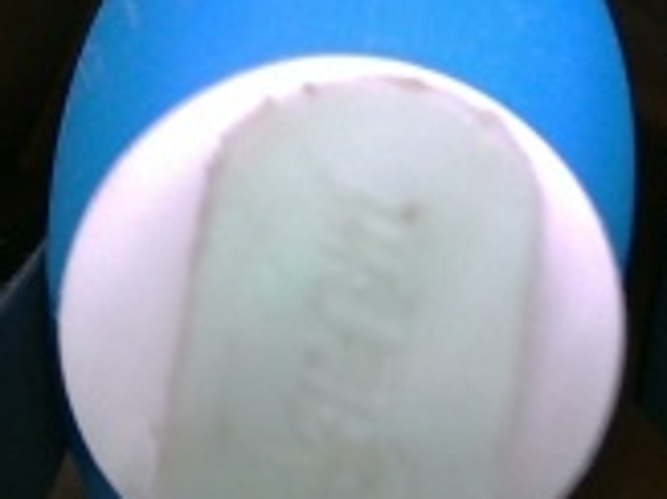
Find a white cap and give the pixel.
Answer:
(337,325)

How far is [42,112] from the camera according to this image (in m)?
0.227

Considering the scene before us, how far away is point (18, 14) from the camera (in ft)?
0.551

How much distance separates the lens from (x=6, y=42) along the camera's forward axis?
0.555 ft

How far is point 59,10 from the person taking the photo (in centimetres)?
19.6

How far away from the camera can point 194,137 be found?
60mm
